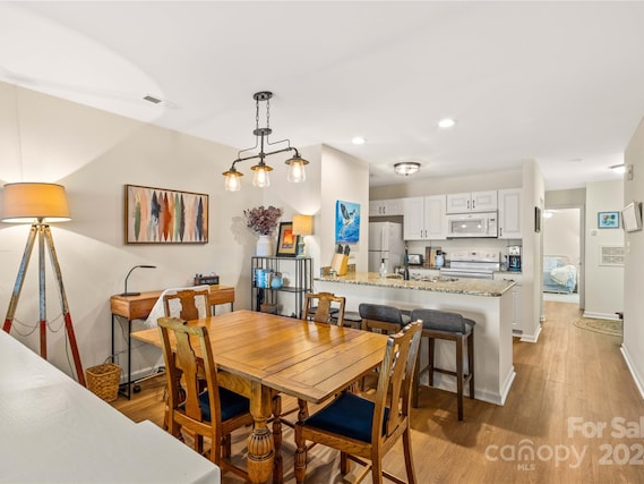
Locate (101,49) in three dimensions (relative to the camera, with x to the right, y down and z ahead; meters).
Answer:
(-1.34, -1.17, 2.16)

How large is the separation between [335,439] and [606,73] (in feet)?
9.57

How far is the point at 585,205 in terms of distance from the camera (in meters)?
6.58

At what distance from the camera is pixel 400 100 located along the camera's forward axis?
2.89m

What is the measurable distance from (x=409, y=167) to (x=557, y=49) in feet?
8.90

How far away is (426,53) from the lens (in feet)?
7.26

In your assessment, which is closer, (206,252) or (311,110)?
(311,110)

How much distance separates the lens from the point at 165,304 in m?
2.64

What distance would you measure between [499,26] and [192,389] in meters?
2.52

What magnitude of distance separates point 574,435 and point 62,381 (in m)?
3.05

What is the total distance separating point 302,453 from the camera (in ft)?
6.16

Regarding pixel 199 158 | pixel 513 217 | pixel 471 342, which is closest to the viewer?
pixel 471 342

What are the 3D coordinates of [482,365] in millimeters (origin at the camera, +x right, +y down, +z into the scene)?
(1378, 1056, 3037)

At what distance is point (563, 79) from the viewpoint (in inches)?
99.5

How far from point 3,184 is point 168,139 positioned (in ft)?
4.70

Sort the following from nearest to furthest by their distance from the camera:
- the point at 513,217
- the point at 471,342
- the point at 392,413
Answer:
the point at 392,413, the point at 471,342, the point at 513,217

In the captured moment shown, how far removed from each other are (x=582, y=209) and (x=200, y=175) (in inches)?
274

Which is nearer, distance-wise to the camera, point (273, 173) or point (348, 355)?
point (348, 355)

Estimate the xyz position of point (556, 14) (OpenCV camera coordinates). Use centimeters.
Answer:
(121, -118, 183)

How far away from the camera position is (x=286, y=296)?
14.6 ft

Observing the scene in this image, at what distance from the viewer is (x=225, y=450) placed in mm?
2101

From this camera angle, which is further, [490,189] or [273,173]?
[490,189]

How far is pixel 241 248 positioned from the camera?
4451mm
